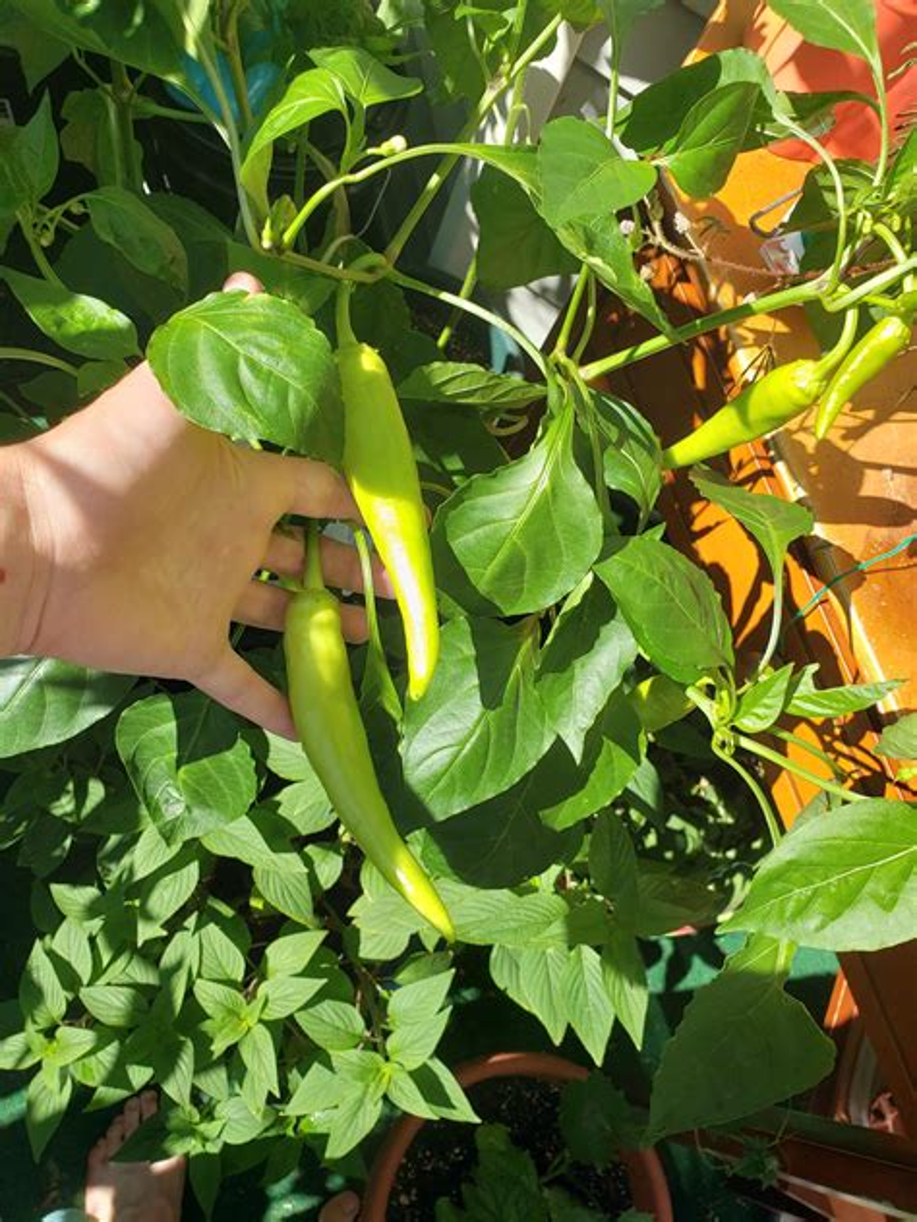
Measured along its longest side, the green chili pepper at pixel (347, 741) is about 0.142m.
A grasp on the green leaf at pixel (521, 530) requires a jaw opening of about 0.046m.
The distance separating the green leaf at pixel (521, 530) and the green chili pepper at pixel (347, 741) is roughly 0.098m.
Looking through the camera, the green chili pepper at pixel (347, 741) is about 0.550m away.
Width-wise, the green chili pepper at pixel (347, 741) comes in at 0.019m.
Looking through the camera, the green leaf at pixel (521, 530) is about 0.508m away.
